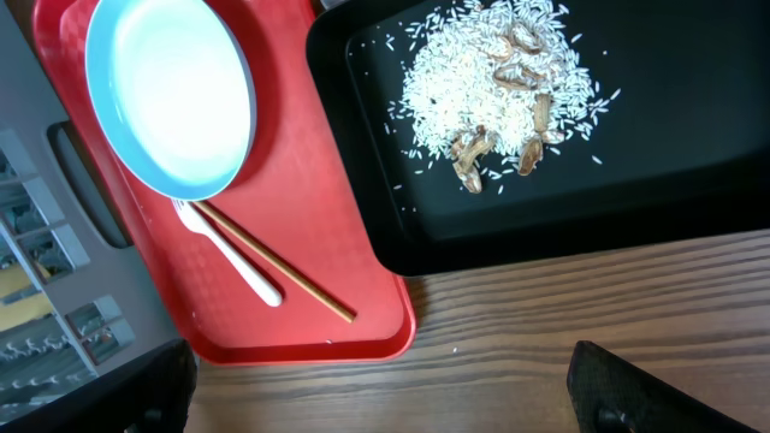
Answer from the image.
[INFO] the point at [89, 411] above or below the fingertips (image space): below
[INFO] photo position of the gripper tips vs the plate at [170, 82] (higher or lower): lower
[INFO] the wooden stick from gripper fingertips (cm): 33.7
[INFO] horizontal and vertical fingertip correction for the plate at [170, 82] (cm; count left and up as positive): 19.0, 3.6
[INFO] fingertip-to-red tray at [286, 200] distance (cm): 27.2
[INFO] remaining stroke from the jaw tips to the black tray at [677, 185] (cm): 15.4
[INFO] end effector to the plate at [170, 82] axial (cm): 29.1
